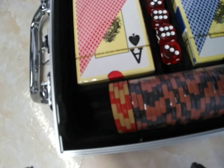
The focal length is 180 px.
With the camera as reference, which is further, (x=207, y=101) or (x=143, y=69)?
(x=143, y=69)

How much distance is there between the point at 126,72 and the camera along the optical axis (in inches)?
5.58

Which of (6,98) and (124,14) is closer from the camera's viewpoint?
(124,14)

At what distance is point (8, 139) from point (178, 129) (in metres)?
0.173

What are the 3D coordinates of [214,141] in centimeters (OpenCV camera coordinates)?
(9.2, 5.1, 14.0)

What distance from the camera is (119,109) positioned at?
117 mm

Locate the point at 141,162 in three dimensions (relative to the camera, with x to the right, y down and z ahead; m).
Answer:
(0.027, 0.069, 0.148)

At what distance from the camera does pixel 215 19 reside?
137mm

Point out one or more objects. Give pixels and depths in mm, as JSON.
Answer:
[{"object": "chrome handle", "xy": [37, 59], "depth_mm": 184}, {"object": "blue-backed deck", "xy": [203, 31], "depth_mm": 137}, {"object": "red-backed card deck", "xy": [112, 45], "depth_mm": 149}]

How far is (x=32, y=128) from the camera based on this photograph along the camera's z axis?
0.174m

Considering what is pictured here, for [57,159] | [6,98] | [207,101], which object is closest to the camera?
[207,101]

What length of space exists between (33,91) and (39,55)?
0.042 meters

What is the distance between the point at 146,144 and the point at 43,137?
0.106 m

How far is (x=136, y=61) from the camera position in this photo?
14.2 cm

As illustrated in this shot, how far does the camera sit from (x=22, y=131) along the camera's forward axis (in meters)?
0.175

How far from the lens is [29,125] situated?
0.175 meters

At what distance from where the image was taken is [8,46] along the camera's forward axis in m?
0.205

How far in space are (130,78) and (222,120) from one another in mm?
77
